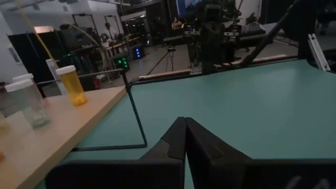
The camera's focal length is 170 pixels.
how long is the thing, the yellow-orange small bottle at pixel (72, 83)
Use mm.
65 mm
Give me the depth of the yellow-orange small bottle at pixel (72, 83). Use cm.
26.5 cm
